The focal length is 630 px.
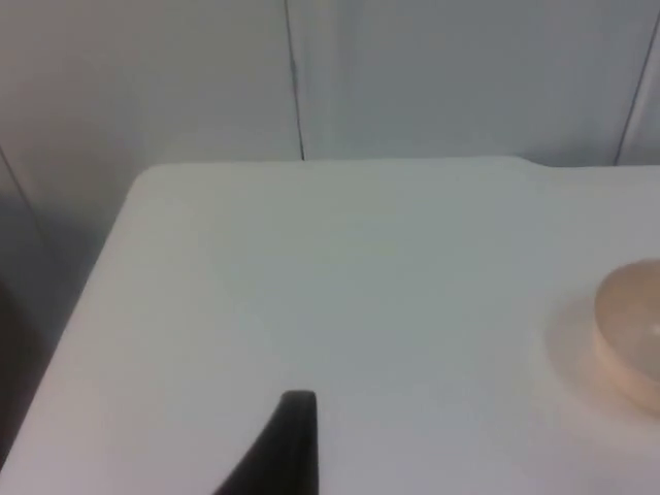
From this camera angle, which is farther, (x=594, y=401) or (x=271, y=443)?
(x=594, y=401)

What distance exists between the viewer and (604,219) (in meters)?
0.708

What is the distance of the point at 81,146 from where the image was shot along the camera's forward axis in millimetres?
812

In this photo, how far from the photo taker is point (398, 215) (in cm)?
73.1

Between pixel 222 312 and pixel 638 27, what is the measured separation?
53.1cm

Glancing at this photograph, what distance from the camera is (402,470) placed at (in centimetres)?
50.2

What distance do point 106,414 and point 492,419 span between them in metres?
0.329

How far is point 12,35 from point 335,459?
57.8cm

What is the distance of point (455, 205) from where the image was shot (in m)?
0.737

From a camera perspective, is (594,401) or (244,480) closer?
(244,480)

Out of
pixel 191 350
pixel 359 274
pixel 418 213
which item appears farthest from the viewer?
pixel 418 213

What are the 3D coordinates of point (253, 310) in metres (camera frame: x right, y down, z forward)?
(-0.081, 0.052, 0.632)

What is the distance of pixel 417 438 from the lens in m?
0.521

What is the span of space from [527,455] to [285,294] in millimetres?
275

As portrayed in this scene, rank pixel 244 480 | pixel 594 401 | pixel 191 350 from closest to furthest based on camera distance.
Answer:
pixel 244 480
pixel 594 401
pixel 191 350

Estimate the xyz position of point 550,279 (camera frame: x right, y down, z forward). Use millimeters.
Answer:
(219, 22, 644)

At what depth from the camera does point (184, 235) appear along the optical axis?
72.2cm

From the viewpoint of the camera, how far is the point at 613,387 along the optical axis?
1.799ft

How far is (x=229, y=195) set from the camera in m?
0.773

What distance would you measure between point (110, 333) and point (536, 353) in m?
0.403

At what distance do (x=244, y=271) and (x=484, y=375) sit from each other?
26.9 centimetres

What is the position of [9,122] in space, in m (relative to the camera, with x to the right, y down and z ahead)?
(-0.401, -0.169, 0.790)

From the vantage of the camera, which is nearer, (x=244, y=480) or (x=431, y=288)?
(x=244, y=480)
